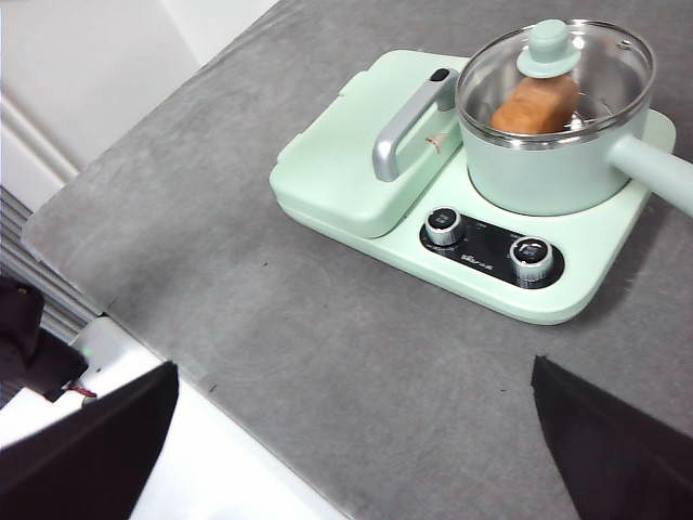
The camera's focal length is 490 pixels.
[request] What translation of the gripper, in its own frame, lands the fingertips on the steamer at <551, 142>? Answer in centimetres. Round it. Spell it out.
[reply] Fifteen centimetres right, two centimetres up and twenty-seven centimetres forward.
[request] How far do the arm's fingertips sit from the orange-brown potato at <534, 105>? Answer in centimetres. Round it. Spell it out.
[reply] Thirty-six centimetres.
